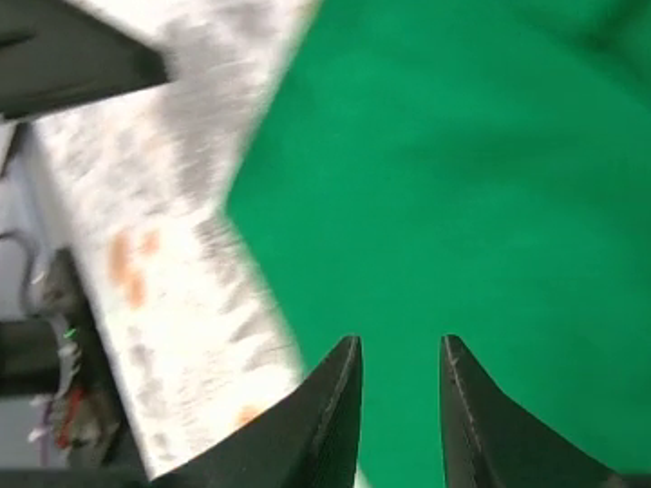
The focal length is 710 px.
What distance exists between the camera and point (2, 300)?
31.03 inches

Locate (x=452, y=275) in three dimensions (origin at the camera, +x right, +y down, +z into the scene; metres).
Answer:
(0.048, 0.012, 0.264)

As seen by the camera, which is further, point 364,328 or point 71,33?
point 364,328

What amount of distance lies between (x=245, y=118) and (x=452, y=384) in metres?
0.30

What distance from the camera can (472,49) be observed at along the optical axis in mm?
262

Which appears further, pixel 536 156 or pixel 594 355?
pixel 536 156

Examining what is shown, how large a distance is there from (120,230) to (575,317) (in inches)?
15.48

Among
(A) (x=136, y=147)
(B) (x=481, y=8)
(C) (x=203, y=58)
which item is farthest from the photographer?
(A) (x=136, y=147)

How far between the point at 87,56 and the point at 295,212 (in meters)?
0.13

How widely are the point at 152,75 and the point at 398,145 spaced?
99 millimetres

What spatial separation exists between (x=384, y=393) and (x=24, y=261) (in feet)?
1.77

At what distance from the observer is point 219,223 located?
1.364ft

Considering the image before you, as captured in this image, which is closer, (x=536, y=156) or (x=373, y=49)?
(x=536, y=156)

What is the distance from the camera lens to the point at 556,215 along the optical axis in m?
0.23

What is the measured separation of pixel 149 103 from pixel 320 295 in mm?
244

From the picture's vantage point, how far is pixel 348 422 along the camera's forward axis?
124 millimetres

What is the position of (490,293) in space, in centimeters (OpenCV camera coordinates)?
(5.9, 1.8, 24.9)

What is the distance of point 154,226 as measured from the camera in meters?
0.49

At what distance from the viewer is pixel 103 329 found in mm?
553

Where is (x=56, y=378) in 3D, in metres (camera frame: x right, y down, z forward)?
(-0.202, 0.103, 0.562)

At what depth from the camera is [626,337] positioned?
20.6 cm

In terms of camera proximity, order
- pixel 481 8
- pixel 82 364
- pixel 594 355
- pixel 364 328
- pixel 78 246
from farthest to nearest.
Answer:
pixel 78 246 > pixel 82 364 > pixel 364 328 > pixel 481 8 > pixel 594 355

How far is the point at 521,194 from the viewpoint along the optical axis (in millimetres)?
239
